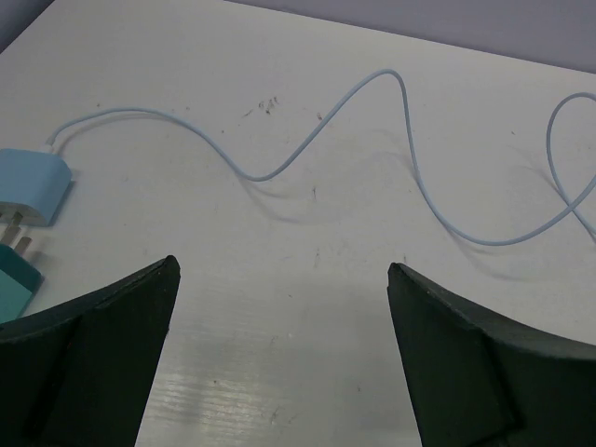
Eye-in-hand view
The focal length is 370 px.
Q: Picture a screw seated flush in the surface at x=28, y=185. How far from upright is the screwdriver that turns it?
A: approximately 7°
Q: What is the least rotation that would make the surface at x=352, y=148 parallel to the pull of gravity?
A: approximately 90°
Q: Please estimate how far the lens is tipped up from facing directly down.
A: approximately 34°
